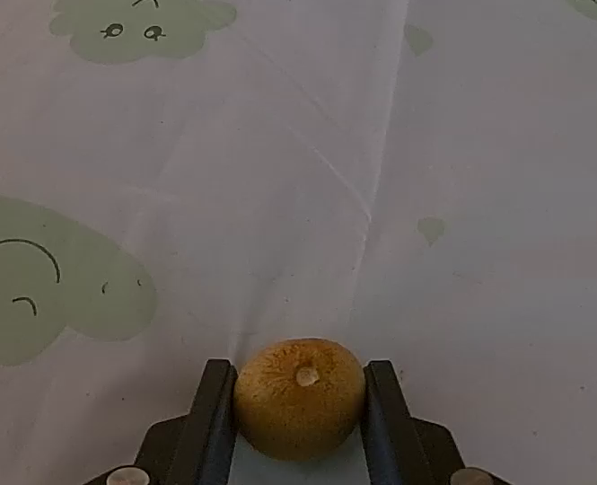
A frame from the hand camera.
> Which is closer: the kiwi located at (301, 405), the spot at pixel (145, 240)?
The kiwi located at (301, 405)
> I want to know how far the spot at pixel (219, 481) is from the camera. Round it.
About 9 cm
> Give the range difference of the spot at pixel (188, 34) relative to the spot at pixel (152, 436). Round it.
About 8 cm
> Give me the depth of the spot at pixel (10, 367). Round it.
About 12 cm
> Depth reading at the spot at pixel (333, 390)? Round it.
About 11 cm
